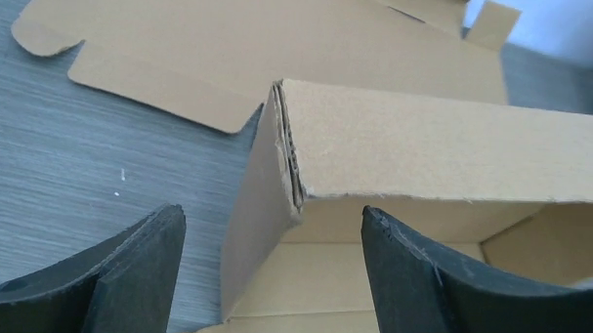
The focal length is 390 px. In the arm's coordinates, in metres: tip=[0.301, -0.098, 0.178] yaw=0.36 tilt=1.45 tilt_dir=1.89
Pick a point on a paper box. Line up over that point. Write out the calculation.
Paper box: pixel (477, 175)
Going straight down, the gripper lands at: (272, 217)
Gap right in the image ≈ 0.079 m
Gap up in the image ≈ 0.017 m
Image right, in the arm's axes = (cos(yaw), sin(yaw)) = (cos(0.36), sin(0.36)) = (0.936, 0.352)
Image up, in the arm's axes = (-sin(yaw), cos(yaw)) = (-0.352, 0.936)
Move = gap right × image right + gap up × image up = 0.079 × (0.936, 0.352) + 0.017 × (-0.352, 0.936) = (0.068, 0.044) m
Goal = tip + move = (0.301, -0.098) + (0.068, 0.044) = (0.369, -0.054) m
Length of the move = √(0.068² + 0.044²) = 0.081 m
Lined up before the move (within 0.02 m)? 0.081 ≥ 0.02, so no
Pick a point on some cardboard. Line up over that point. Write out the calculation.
Cardboard: pixel (188, 21)
Going straight down, the gripper lands at: (272, 217)
Gap right in the image ≈ -0.055 m
Gap up in the image ≈ 0.291 m
Image right, in the arm's axes = (cos(yaw), sin(yaw)) = (cos(0.36), sin(0.36)) = (0.936, 0.352)
Image up, in the arm's axes = (-sin(yaw), cos(yaw)) = (-0.352, 0.936)
Move = gap right × image right + gap up × image up = -0.055 × (0.936, 0.352) + 0.291 × (-0.352, 0.936) = (-0.154, 0.253) m
Goal = tip + move = (0.301, -0.098) + (-0.154, 0.253) = (0.147, 0.155) m
Length of the move = √((-0.154)² + 0.253²) = 0.296 m
Lined up before the move (within 0.02 m)? 0.296 ≥ 0.02, so no
